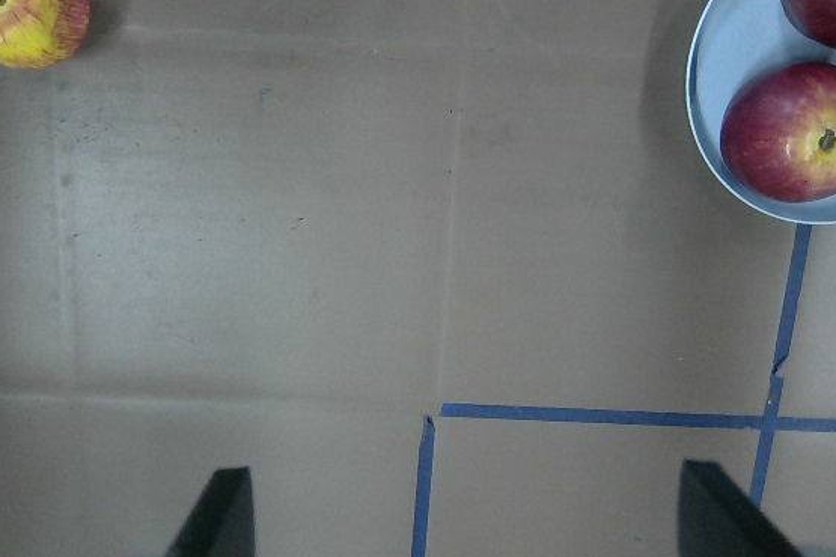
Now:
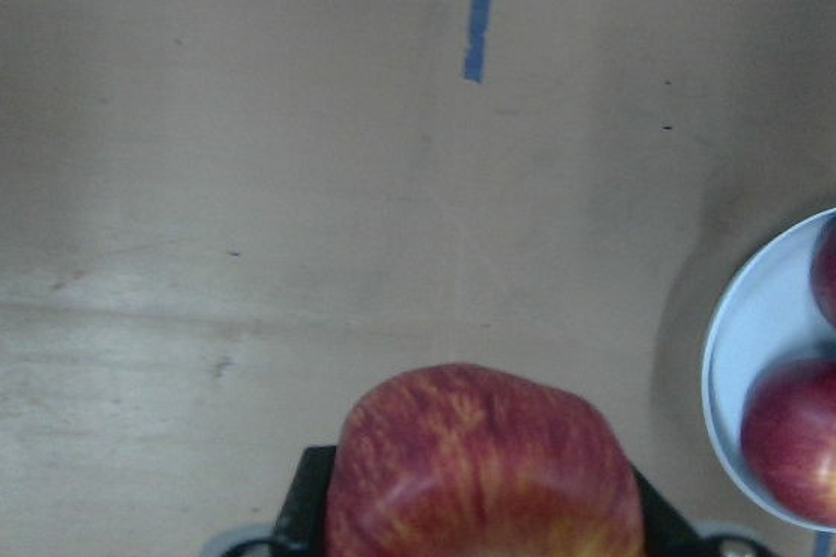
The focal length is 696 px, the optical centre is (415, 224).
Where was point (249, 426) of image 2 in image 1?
[291, 146]
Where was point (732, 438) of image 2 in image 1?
[713, 139]
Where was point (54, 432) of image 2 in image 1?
[125, 154]
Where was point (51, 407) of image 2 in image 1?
[121, 131]
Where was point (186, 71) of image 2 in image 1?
out of view
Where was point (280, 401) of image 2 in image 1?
[317, 122]
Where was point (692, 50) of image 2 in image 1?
out of view
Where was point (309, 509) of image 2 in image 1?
on the gripper
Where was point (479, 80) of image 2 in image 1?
out of view
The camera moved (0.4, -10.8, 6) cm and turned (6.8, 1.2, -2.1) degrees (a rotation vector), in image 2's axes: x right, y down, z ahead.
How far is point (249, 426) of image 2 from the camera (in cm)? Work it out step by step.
In image 1: (291, 146)
Lens distortion: small
Corrected for the turn = (291, 146) rotated by (-6.8, -1.2, 2.1) degrees = (278, 224)
Parallax in y = 224 - 426 = -202 px
Pixels from centre = 224 - 224 = 0 px
Depth = (focal length * move down - pixels from centre * move ahead) / parallax = (696 * (-10.8) - 0 * 6) / (-202) = (-7516.8 - 0) / (-202) = -7516.8 / (-202) = 37.2 cm
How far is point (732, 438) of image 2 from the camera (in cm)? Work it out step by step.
In image 1: (713, 139)
Lens distortion: small
Corrected for the turn = (713, 139) rotated by (-6.8, -1.2, 2.1) degrees = (695, 233)
Parallax in y = 233 - 438 = -205 px
Pixels from centre = 233 - 224 = 9 px
Depth = (focal length * move down - pixels from centre * move ahead) / parallax = (696 * (-10.8) - 9 * 6) / (-205) = (-7516.8 - 54) / (-205) = -7570.8 / (-205) = 36.9 cm
